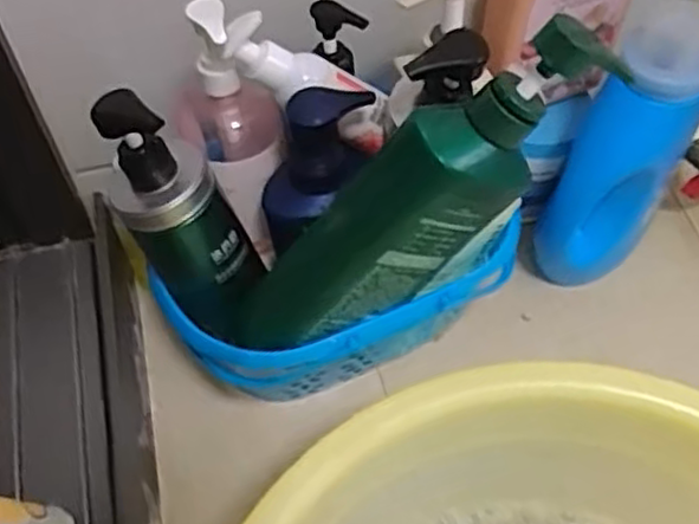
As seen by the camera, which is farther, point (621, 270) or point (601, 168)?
point (621, 270)

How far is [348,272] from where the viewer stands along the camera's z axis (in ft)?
1.562

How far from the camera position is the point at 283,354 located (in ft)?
1.672

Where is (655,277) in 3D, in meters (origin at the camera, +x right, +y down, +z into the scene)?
(0.254, 0.012, 0.690)

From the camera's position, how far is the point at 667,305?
677mm

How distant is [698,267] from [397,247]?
1.176 ft

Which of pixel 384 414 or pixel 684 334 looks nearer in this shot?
pixel 384 414

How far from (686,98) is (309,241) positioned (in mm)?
259

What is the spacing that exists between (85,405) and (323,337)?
0.239m

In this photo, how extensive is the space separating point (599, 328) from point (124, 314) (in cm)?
38.3

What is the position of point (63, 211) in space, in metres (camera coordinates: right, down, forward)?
(-0.235, -0.042, 0.656)

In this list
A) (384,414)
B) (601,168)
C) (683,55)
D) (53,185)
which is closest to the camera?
(384,414)

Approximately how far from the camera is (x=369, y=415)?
1.489 ft

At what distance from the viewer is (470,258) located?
559 millimetres

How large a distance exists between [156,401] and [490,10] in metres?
0.380

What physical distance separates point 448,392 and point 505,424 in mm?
38

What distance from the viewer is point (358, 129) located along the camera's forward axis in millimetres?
514

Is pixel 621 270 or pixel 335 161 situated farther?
pixel 621 270

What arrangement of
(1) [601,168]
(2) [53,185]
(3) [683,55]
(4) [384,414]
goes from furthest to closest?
(2) [53,185]
(1) [601,168]
(3) [683,55]
(4) [384,414]

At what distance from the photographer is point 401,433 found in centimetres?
45.2

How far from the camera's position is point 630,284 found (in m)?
0.686

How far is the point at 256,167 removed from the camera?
0.528 m

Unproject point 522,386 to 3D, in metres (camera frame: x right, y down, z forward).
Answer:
(0.095, 0.068, 0.461)
